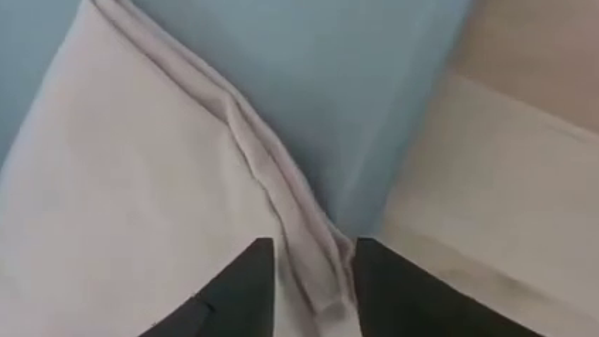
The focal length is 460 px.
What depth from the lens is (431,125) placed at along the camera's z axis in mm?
124

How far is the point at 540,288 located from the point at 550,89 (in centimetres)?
5.6

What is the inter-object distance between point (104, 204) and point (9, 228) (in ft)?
0.151

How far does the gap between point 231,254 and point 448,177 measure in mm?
67

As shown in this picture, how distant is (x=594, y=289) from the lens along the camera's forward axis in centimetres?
12.9

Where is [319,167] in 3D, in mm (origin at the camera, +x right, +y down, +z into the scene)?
(5, 0, 131)

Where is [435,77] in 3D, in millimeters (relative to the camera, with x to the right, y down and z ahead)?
(34, -23, 120)

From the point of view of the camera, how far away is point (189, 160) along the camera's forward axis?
0.134m

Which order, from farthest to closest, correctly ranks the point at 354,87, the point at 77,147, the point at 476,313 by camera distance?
the point at 77,147 > the point at 354,87 > the point at 476,313

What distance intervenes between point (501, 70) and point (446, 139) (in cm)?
2.1

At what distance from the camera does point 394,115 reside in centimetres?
12.3

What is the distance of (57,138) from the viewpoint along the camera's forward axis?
0.144m

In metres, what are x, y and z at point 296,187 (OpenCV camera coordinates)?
(-0.001, 0.005, 0.129)

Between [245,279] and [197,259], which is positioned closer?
[245,279]

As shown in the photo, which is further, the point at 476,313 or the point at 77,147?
the point at 77,147

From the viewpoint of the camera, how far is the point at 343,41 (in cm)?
11.9

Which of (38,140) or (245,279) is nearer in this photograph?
(245,279)

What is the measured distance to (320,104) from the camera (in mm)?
125

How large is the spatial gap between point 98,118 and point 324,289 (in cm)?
8.5

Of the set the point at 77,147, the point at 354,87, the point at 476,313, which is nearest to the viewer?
the point at 476,313

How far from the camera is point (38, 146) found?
0.146 metres

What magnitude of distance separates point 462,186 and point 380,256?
45 mm

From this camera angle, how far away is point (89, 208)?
0.491 feet
